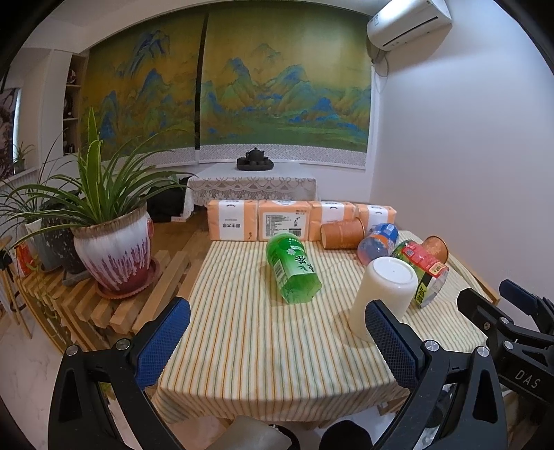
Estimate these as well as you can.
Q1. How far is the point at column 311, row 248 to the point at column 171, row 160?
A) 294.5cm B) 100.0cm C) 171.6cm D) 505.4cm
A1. C

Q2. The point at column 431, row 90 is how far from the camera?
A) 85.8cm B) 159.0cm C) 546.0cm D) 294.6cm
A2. A

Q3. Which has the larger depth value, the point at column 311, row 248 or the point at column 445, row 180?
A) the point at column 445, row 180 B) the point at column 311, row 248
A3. A

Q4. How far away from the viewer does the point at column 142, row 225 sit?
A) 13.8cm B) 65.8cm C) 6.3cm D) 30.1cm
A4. D

